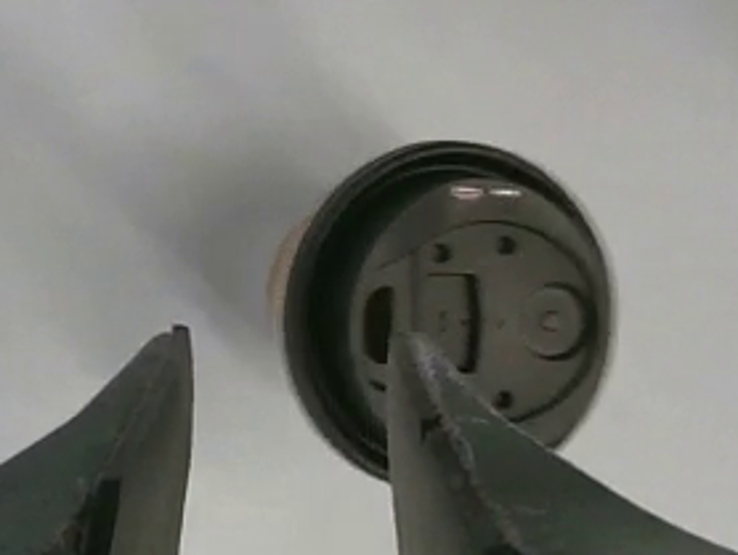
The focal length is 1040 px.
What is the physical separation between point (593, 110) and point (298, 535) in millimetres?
183

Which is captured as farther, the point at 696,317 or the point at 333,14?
the point at 696,317

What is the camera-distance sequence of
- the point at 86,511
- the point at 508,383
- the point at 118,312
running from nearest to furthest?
the point at 86,511
the point at 508,383
the point at 118,312

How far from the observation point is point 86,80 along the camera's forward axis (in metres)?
0.33

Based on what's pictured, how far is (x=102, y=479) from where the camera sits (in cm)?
9.1

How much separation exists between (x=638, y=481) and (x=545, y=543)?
1.095 feet

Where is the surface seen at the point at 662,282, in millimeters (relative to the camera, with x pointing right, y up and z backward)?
(108, -2, -392)

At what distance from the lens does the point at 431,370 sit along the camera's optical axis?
12.6 cm

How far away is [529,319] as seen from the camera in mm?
264

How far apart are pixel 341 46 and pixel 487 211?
12.0 cm

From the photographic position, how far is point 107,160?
1.091 ft

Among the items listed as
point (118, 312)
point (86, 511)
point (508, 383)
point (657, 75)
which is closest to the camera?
point (86, 511)

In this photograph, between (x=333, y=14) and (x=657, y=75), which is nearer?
(x=333, y=14)

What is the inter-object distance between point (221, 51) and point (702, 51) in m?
0.18

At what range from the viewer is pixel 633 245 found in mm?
387

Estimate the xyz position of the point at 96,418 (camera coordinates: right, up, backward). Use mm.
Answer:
(-29, -15, -108)

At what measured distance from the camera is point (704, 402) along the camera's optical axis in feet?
1.31

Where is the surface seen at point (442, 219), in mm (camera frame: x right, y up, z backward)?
(17, 14, -253)

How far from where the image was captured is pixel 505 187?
259 millimetres

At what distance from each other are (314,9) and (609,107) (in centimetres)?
11.4

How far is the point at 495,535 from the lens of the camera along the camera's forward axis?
80mm

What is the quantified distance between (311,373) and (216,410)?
0.320 feet

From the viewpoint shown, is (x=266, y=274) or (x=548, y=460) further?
(x=266, y=274)
